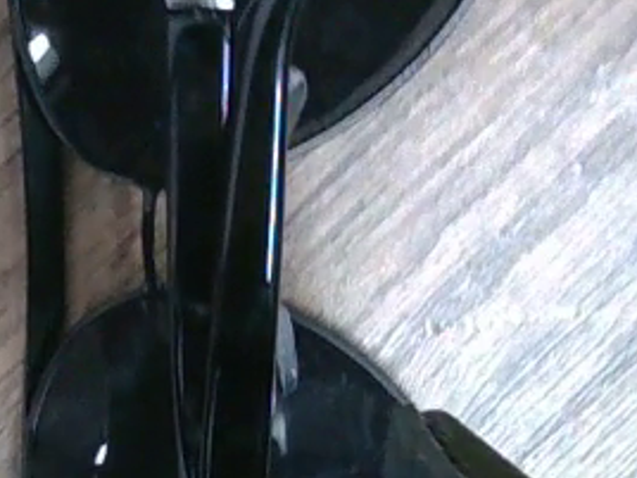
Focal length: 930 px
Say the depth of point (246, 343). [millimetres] around 95 millimetres
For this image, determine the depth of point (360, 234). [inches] around 4.7 inches
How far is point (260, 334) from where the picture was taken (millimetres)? around 95 millimetres
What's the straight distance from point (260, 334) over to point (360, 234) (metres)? around 0.029 metres
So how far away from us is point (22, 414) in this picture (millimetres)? around 117 millimetres
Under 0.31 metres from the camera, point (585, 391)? yep
